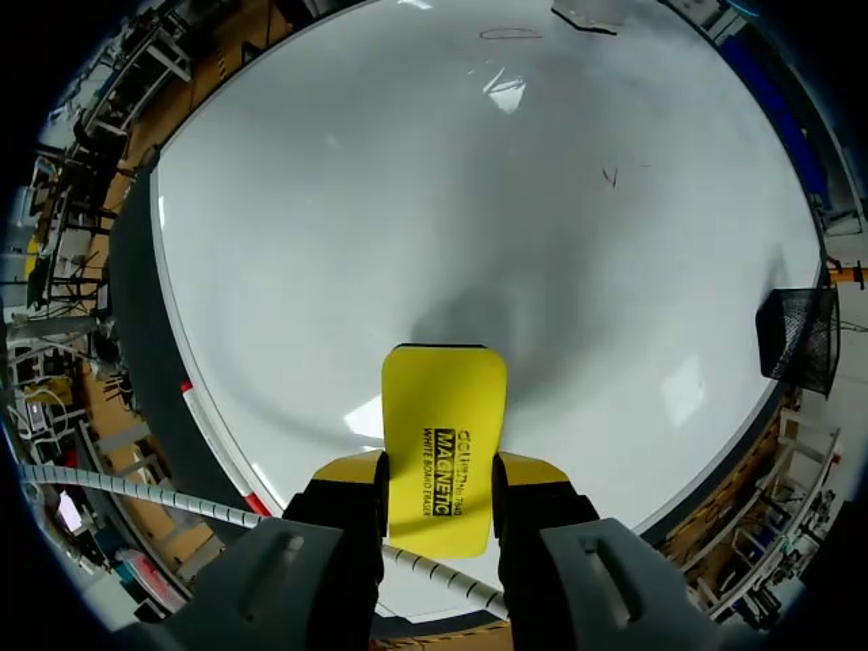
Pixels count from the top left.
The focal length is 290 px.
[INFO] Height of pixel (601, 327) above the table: 0.0 cm
